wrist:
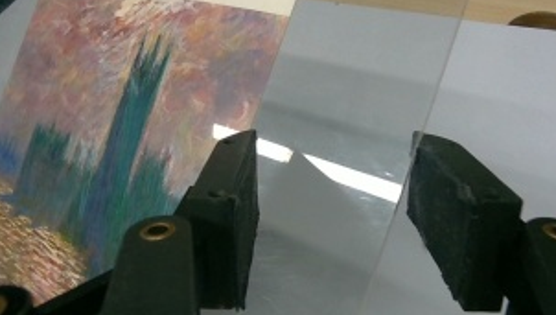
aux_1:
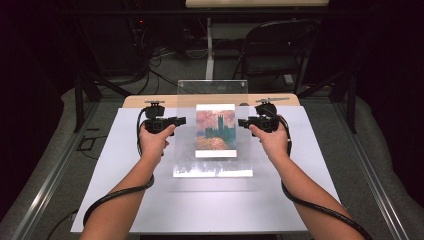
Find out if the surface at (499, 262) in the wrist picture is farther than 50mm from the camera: Yes.
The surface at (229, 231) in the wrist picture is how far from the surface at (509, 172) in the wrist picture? Around 192mm.
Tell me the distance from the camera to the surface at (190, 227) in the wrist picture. Around 70mm.
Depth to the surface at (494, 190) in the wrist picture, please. Around 71mm.
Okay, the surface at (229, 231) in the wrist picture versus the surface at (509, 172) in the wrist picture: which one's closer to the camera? The surface at (229, 231) in the wrist picture.
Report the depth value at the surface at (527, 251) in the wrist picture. Around 65mm.
